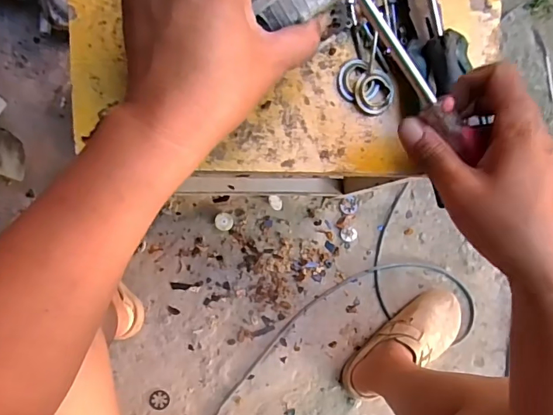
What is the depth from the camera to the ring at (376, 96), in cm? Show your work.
Edge pixels: (374, 70), (374, 116)
True size across the line of sight: about 3.6 cm
Size in pixels = 116 - 70 = 46 px
Focal length: about 460 px
Distance from the camera = focal length * true size / size in pixels = 460 * 3.6 / 46 = 36.0 cm
